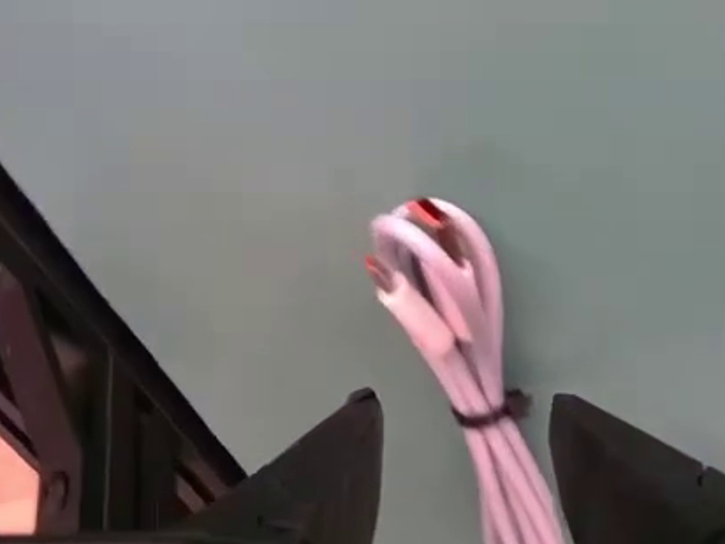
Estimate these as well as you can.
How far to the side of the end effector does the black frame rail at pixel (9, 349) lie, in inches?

Left 4.2 in.

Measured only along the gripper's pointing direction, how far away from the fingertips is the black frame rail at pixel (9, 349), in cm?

Around 2.7 cm.

